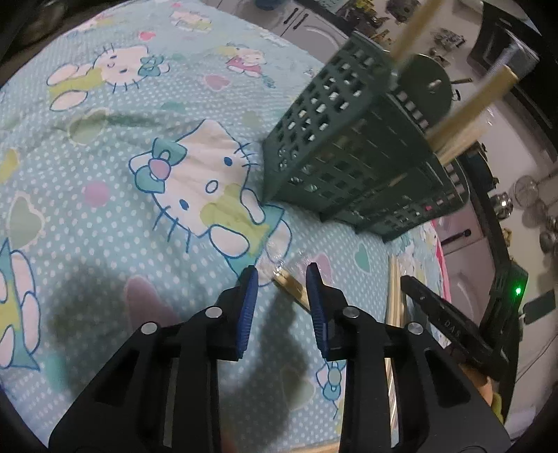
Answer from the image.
pixel (323, 347) distance from lens: 68 millimetres
distance between pixel (299, 72) and pixel (294, 394): 422 millimetres
pixel (181, 381) range from camera: 45 millimetres
